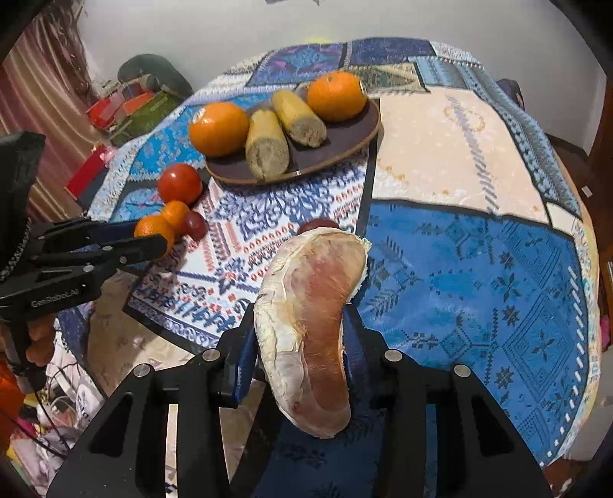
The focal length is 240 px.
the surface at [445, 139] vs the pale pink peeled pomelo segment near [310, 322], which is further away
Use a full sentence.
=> Comparing the pale pink peeled pomelo segment near [310, 322] and the surface at [445, 139], the more distant object is the surface at [445, 139].
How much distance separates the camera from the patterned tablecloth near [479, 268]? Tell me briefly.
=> The patterned tablecloth near [479, 268] sits 11.8 cm from the camera.
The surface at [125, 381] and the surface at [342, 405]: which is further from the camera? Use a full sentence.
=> Between the surface at [125, 381] and the surface at [342, 405], the one lying at greater depth is the surface at [342, 405].
